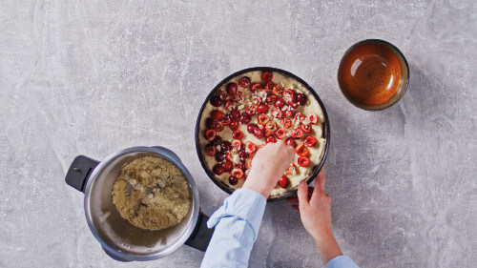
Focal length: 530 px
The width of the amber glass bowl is 15.6 cm.
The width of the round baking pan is 27.9 cm.
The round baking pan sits 110.7 cm from the camera.
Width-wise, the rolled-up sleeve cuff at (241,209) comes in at 10.7 cm.
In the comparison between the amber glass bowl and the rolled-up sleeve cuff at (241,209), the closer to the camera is the rolled-up sleeve cuff.
